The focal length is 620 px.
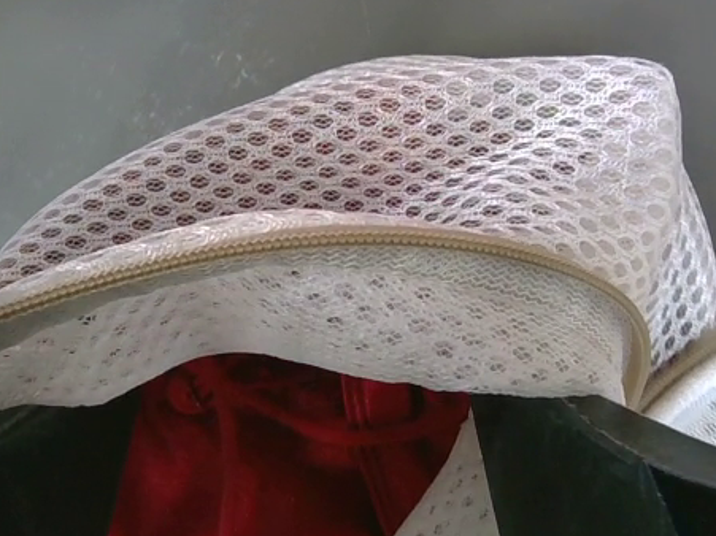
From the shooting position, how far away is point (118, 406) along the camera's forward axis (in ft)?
0.42

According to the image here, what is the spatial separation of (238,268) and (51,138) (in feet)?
0.45

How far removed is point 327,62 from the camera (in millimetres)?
175

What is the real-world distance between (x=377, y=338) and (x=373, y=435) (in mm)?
45

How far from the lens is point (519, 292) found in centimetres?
9.7

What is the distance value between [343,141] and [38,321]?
73 millimetres

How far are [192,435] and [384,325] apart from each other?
0.07m

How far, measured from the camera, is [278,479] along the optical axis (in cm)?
13.8

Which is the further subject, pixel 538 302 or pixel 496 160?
pixel 496 160

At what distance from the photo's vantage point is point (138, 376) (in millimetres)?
100

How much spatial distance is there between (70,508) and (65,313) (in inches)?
1.52

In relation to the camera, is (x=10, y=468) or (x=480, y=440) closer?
(x=10, y=468)

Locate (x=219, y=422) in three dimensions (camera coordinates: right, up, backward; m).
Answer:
(-0.031, -0.035, -0.139)

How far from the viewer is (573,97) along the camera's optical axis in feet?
0.46

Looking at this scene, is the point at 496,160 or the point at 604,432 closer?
the point at 604,432

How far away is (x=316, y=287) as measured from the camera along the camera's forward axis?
0.308 feet

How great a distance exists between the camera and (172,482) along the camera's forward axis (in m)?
0.14

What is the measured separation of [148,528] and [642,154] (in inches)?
5.26

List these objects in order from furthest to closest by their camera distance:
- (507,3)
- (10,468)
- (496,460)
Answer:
(507,3) > (496,460) > (10,468)

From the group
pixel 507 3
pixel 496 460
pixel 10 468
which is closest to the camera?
pixel 10 468

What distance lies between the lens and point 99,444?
11.6 centimetres

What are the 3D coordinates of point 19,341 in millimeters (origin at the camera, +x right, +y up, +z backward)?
(-49, -11, -87)

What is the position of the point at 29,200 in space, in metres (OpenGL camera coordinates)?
(-0.108, 0.022, -0.197)
